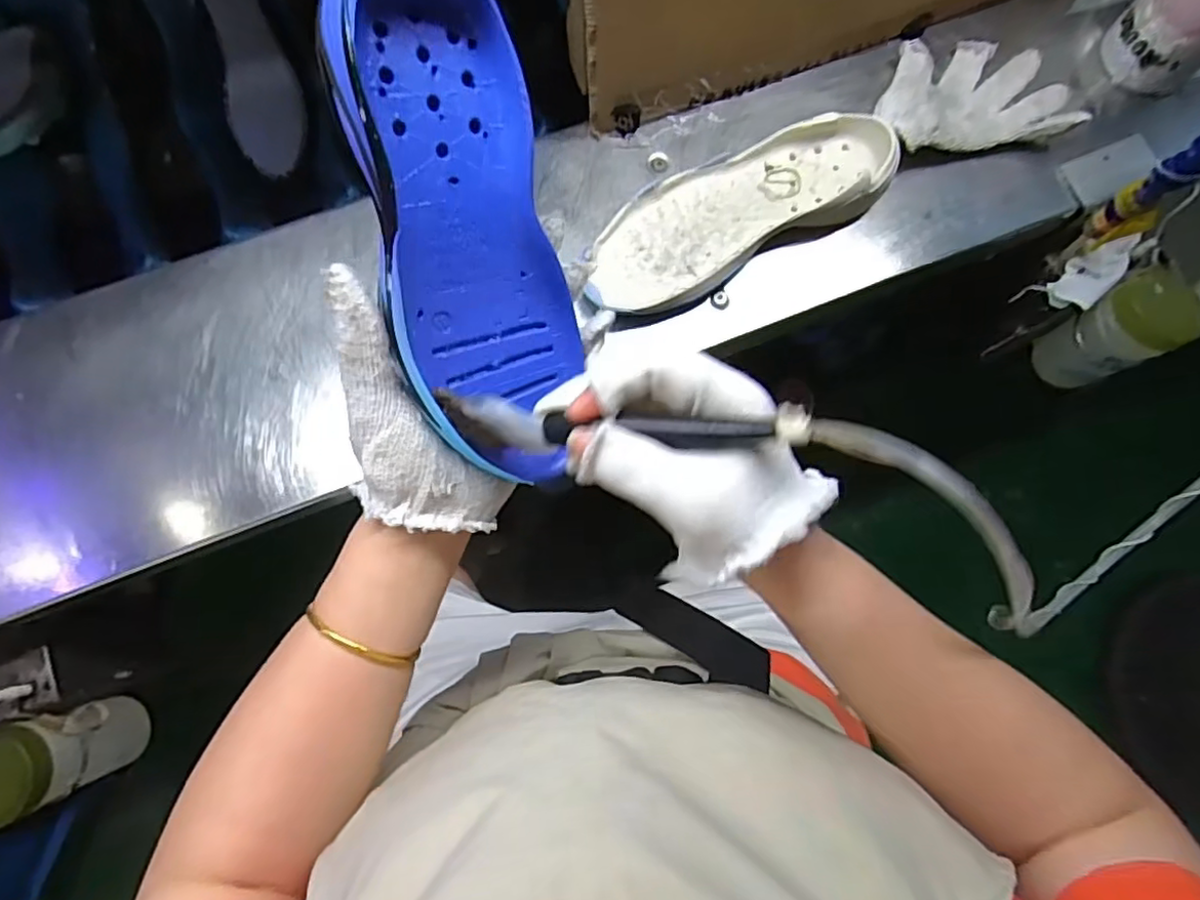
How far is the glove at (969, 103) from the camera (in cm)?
56.8
